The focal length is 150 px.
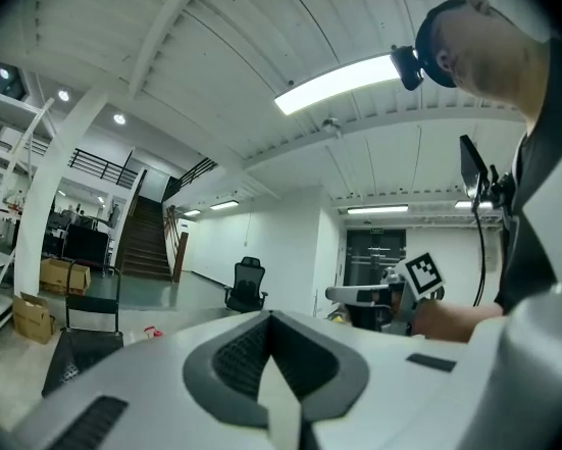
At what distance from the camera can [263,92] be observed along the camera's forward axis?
141.5 cm

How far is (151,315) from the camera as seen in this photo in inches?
53.61

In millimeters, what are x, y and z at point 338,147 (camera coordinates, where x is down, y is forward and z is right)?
(-1135, 2096, 837)

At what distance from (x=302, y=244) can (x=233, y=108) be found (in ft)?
8.155

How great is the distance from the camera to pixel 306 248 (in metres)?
2.913

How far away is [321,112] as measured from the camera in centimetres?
159.4

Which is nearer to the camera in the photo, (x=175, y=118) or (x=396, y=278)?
(x=396, y=278)

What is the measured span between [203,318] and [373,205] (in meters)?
3.892

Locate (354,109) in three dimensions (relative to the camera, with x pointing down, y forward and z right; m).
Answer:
(-1.306, 1.463, 0.838)

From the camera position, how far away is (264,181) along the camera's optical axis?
10.230 ft

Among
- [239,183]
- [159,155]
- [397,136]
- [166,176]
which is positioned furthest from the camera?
[166,176]

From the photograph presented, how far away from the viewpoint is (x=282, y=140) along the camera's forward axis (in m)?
2.125

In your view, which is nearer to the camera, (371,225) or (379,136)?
(379,136)

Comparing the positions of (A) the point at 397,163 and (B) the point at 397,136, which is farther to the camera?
(A) the point at 397,163

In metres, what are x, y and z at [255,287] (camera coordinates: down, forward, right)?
(1.023, 2.392, -0.413)

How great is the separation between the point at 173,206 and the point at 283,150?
489.8cm

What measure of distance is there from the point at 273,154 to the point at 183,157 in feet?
21.983

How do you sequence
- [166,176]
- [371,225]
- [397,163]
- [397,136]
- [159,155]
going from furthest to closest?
1. [166,176]
2. [159,155]
3. [371,225]
4. [397,163]
5. [397,136]

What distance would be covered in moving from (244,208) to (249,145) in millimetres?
2272

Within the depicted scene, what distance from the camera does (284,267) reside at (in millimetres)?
3047

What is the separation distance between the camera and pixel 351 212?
122.38 inches

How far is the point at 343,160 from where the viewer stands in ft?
7.691

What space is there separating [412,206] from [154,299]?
5.652 meters
